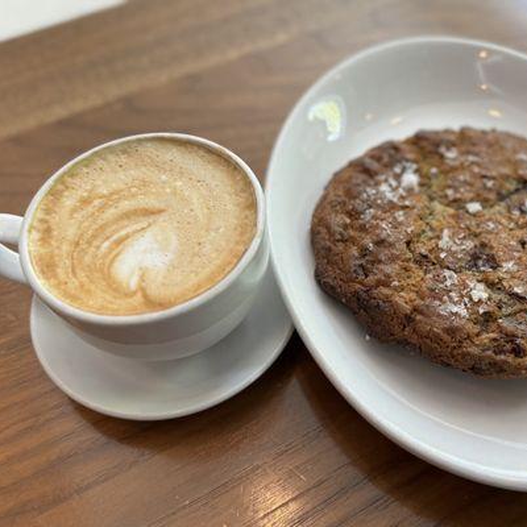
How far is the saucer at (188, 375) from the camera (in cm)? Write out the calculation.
Edges: (36, 357), (293, 328)
Actual size ~ 10.5 cm
Size in pixels = sqrt((293 - 36)**2 + (357 - 328)**2) = 259 px
Focal length ~ 590 px
Depth = focal length * actual size / size in pixels = 590 * 10.5 / 259 = 23.9 cm
